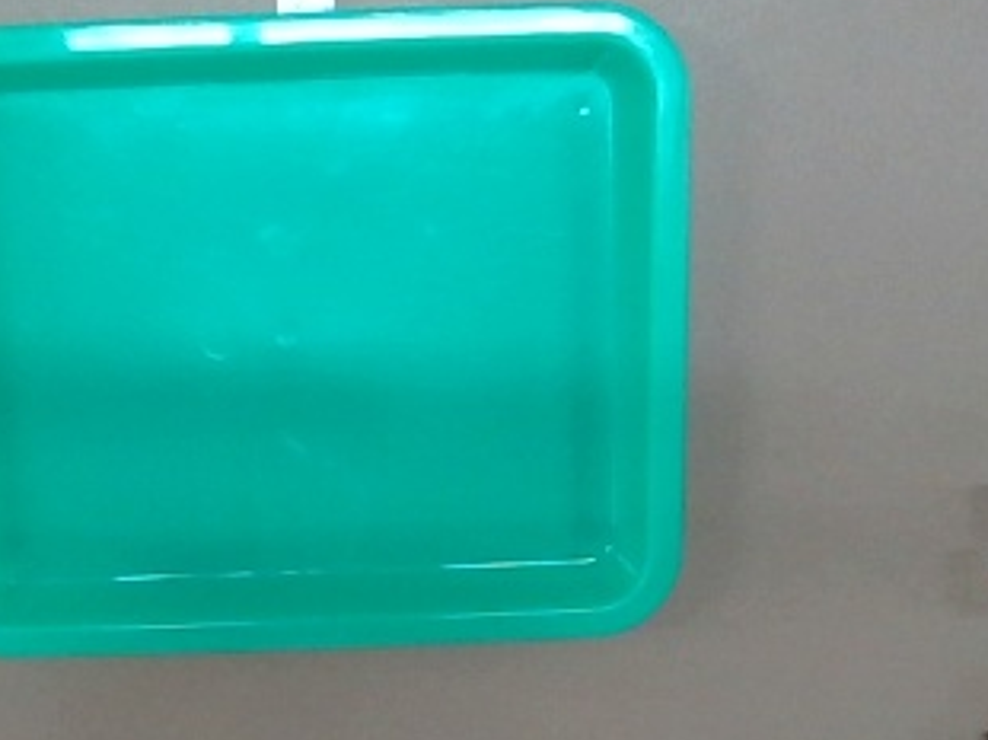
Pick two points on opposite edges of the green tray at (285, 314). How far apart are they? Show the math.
True size ≈ 26.2 cm
Edges: (268, 16), (294, 647)
Size in pixels = √((294 - 268)² + (647 - 16)²) = 632 px
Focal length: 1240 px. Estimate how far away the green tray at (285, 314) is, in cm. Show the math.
Distance = focal length · true size / size in pixels = 1240 · 26.2 / 632 = 51.4 cm
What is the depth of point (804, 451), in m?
0.551
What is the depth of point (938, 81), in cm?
51.5
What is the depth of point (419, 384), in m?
0.542
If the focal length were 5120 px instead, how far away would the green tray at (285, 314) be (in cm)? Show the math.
Distance = focal length · true size / size in pixels = 5120 · 26.2 / 632 = 212.3 cm
